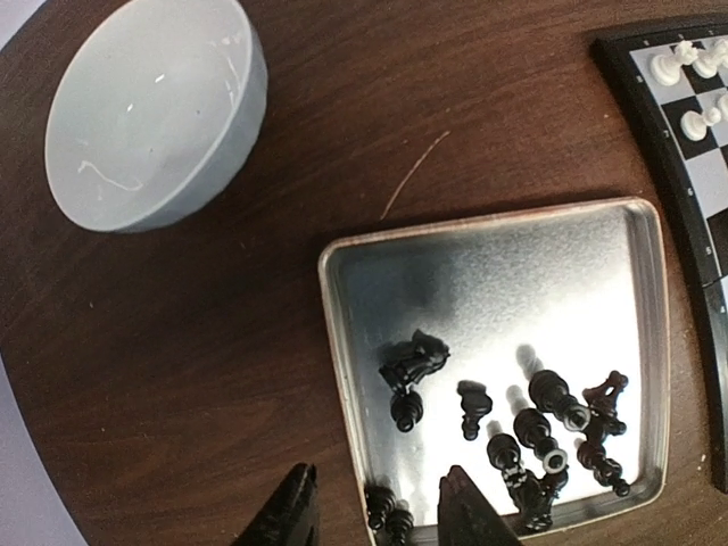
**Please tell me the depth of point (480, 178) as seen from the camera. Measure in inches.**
Looks like 6.9 in.

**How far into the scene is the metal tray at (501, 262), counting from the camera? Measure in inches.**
6.9 in, roughly.

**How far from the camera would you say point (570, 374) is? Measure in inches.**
6.8 in.

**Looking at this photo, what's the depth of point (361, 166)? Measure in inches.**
7.1 in.

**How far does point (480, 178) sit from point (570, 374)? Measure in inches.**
I get 4.2 in.

